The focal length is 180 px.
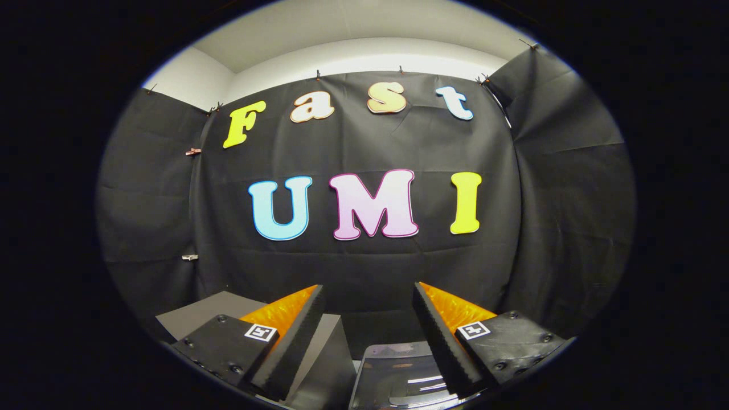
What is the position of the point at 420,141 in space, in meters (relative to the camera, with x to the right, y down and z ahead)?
(0.240, -0.366, 0.800)

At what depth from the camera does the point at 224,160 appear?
2.604 ft

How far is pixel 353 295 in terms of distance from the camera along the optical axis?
0.777 metres

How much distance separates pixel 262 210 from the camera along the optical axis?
31.18 inches

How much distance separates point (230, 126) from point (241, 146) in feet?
0.785

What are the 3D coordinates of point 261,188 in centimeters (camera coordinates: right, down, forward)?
(-53.6, -11.1, 79.3)

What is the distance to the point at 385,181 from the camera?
791 mm

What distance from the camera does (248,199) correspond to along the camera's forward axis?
794mm

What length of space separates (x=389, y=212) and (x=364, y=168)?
0.248m

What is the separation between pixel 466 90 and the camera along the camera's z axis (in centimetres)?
81.0

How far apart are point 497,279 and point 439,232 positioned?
51.8cm

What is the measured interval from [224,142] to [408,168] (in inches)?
43.67

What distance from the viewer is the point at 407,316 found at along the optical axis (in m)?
0.760

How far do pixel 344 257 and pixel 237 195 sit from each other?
68.6 cm

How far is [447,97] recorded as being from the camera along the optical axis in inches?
31.75

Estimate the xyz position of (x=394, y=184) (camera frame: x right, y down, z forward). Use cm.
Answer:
(11.0, -11.8, 79.1)

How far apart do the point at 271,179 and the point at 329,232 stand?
41.5 centimetres

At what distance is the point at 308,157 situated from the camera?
801 mm
